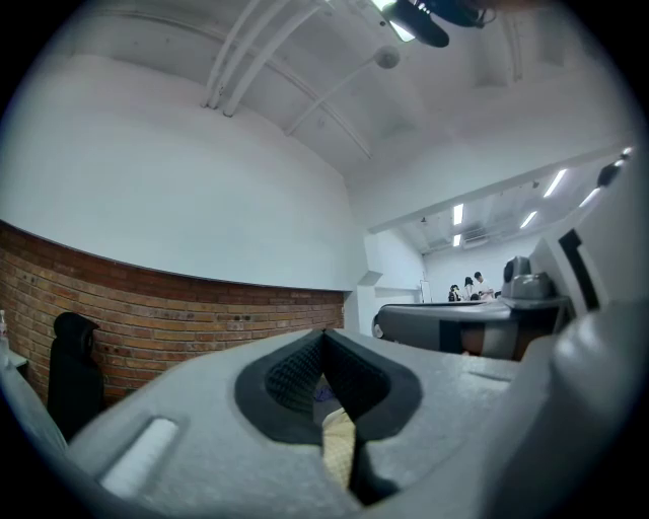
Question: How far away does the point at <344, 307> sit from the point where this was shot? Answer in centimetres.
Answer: around 169.6 centimetres

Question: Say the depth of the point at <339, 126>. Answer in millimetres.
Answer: around 1422 millimetres

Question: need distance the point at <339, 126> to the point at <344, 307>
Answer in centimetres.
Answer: around 208.5 centimetres

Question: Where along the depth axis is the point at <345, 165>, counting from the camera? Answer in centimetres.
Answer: around 198.6 centimetres

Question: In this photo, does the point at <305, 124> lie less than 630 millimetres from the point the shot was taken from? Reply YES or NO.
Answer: NO

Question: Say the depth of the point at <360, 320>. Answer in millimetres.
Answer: around 1558 millimetres

